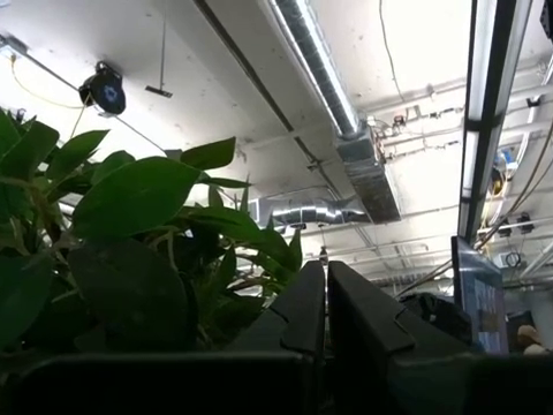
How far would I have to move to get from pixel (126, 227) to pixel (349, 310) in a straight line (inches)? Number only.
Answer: 3.3
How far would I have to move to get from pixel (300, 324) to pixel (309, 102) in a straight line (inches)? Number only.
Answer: 116.8
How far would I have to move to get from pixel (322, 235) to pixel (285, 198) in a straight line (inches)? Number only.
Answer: 36.2
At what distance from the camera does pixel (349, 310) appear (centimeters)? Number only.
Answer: 7.7
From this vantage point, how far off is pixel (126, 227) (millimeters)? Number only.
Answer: 126
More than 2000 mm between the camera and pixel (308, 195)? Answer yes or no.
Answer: yes
